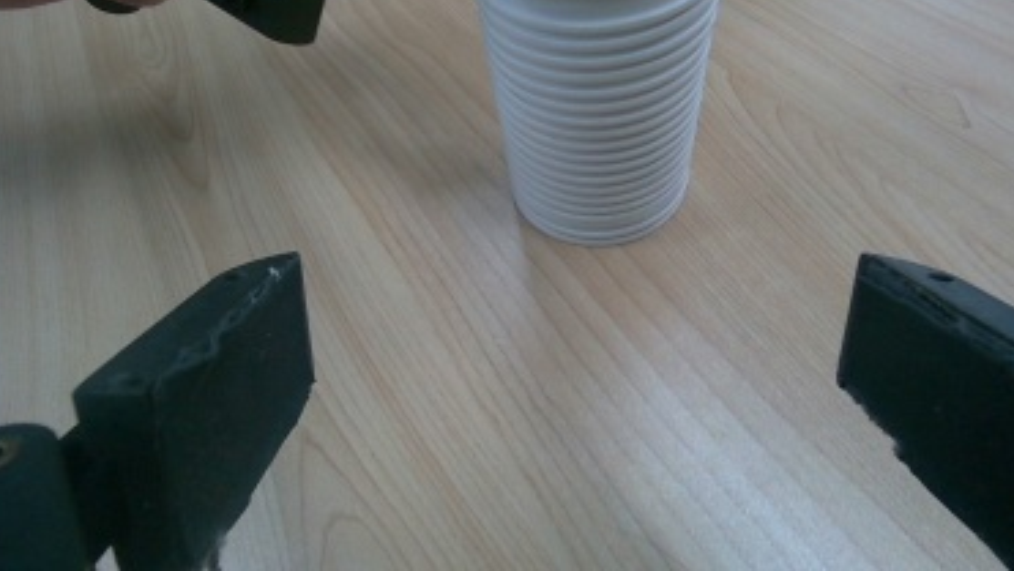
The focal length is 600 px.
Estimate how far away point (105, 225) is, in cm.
27.1
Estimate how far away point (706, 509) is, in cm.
17.3
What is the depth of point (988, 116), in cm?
24.6
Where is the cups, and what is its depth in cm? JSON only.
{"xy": [605, 80], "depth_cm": 16.5}
